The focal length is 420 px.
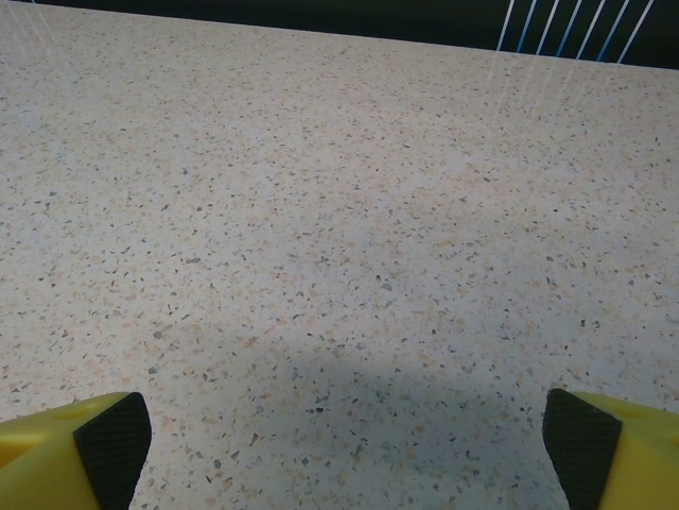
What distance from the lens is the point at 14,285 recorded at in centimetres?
20.6

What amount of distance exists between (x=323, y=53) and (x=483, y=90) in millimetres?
142

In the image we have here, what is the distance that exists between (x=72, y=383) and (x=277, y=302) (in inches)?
3.68

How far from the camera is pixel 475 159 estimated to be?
0.274 meters

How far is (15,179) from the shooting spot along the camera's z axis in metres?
0.256

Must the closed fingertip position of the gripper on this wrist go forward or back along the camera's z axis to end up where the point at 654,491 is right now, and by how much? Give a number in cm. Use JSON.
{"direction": "back", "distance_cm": 3.1}

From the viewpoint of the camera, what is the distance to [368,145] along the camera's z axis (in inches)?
11.11

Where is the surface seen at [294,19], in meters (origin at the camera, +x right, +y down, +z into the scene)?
(-0.048, -0.246, 0.424)

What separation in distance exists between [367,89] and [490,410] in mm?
255

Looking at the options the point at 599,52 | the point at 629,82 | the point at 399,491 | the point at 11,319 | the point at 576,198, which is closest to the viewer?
the point at 399,491

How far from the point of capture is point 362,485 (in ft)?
0.502

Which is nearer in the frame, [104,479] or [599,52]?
[104,479]

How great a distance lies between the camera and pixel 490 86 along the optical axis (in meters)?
0.335

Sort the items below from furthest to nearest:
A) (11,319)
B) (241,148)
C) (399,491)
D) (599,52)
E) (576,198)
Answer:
(599,52) → (241,148) → (576,198) → (11,319) → (399,491)

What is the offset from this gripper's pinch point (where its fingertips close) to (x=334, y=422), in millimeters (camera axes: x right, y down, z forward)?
(-4, 31, 74)

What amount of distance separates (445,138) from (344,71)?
11.5 centimetres

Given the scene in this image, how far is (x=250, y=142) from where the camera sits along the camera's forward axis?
0.282 metres

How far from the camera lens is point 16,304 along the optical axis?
19.9 centimetres

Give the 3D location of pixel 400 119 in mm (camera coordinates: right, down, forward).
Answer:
(43, -102, 302)

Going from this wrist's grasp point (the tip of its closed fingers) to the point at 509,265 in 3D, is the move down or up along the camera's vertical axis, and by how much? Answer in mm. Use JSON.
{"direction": "up", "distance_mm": 32}

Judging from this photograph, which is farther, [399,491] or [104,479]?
[399,491]

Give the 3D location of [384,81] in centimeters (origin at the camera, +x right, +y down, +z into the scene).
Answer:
(3.5, -14.5, 33.7)

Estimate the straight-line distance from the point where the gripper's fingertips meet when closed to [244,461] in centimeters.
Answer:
8.6

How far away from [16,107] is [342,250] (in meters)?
0.278

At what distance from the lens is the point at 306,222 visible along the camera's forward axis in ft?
0.774

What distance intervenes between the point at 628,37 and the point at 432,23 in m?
0.176

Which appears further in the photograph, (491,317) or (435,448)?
(491,317)
